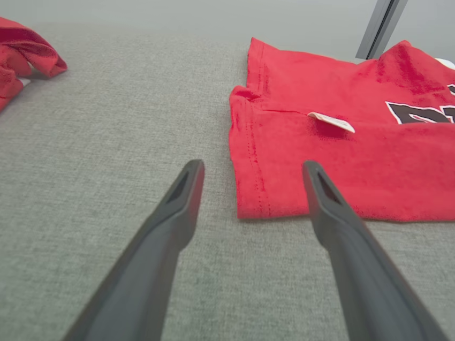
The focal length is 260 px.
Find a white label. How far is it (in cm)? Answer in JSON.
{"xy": [320, 116], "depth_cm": 18.8}
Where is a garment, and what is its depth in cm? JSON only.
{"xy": [447, 158], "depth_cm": 17.8}
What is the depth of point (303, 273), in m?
0.13
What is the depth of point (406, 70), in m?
0.29
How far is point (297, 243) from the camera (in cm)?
14.1
